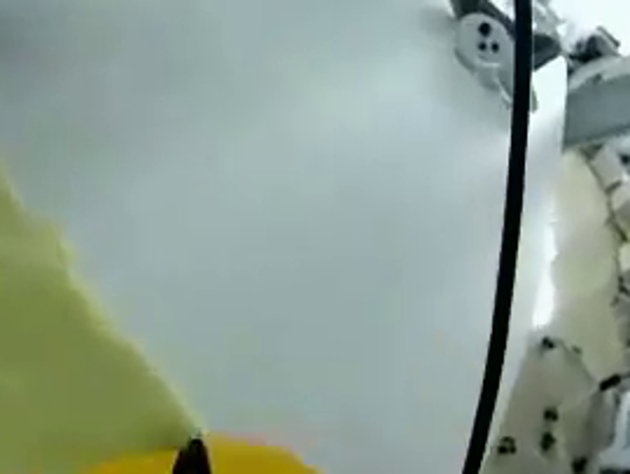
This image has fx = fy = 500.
Less than 50 centimetres from the camera: is that where the point at (362, 253) is? Write 1 for yes and 0 for no. -> 1
Order the point at (418, 316) and the point at (327, 337) by distance to the camera: which is closest? -> The point at (327, 337).
What's the camera's distance to the point at (409, 339)? Spell it out. -> Twenty centimetres.
Give me the depth of the point at (180, 339). Spell it out. -> Thirteen centimetres.
depth of the point at (341, 328) relative to the point at (47, 423), how much more
Spell it out. -> Eight centimetres.
